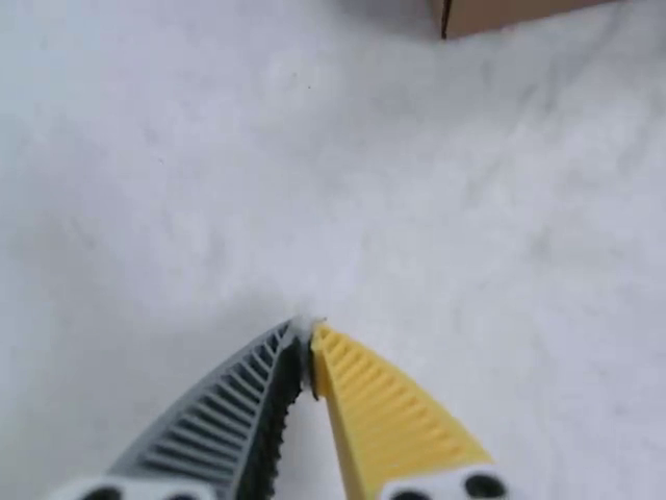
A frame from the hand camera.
Operator: Along the optical axis, what's the offset from the surface at 393,377 to the surface at 623,201?
(A) 0.01 meters
(B) 0.03 meters
(C) 0.02 meters
Robot: B
Operator: Depth of the surface at 156,358 from the viewer?
(A) 0.50 meters
(B) 0.27 meters
(C) 0.15 meters
Robot: C
Operator: Give me the depth of the surface at 485,257.
(A) 0.10 meters
(B) 0.14 meters
Robot: B
Operator: Checking: how far is the surface at 446,284 from my camera right now?
(A) 0.38 meters
(B) 0.23 meters
(C) 0.14 meters
(D) 0.62 meters
Robot: C
Operator: What's the 3D distance the surface at 393,377 to the surface at 633,235?
(A) 0.02 meters
(B) 0.17 meters
(C) 0.05 meters
(D) 0.09 meters
Robot: D
